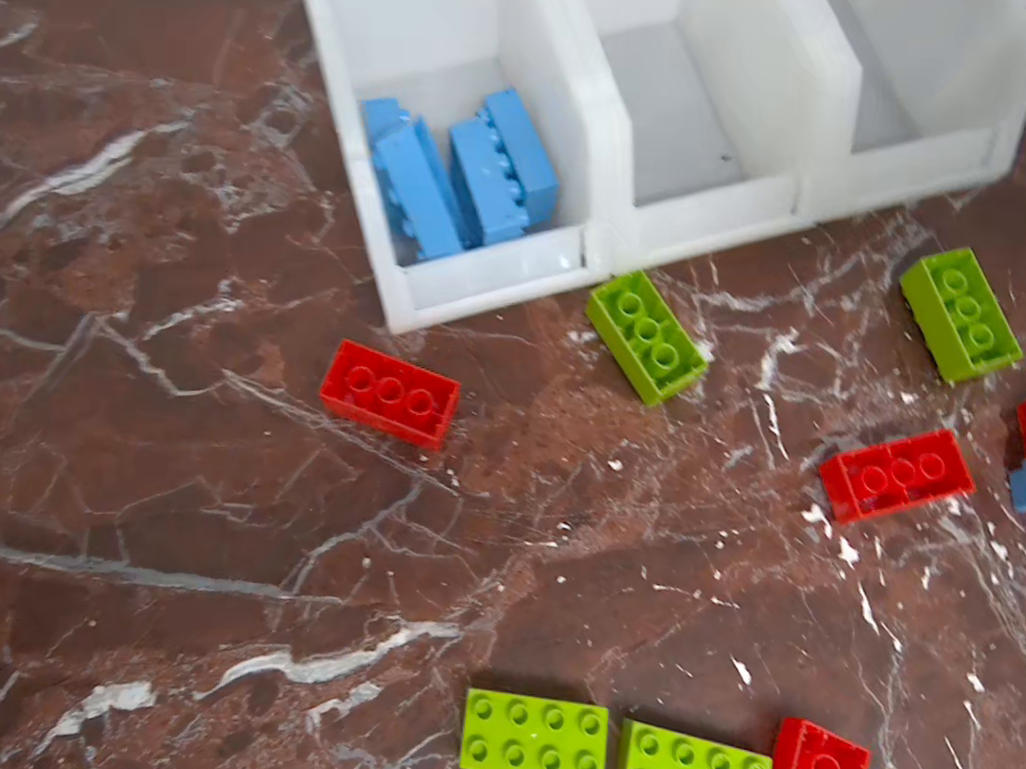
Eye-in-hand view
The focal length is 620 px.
<question>What length does the green lego at (x=969, y=337) have? I need it in millimetres. Digits only.</question>
<answer>68</answer>
<question>How far from the camera would you say the green lego at (x=969, y=337) is? I need it in millimetres. Digits only.</question>
<answer>335</answer>
<question>For this image, determine the depth of the red cube lego at (x=815, y=757). I need it in millimetres. Digits only.</question>
<answer>276</answer>
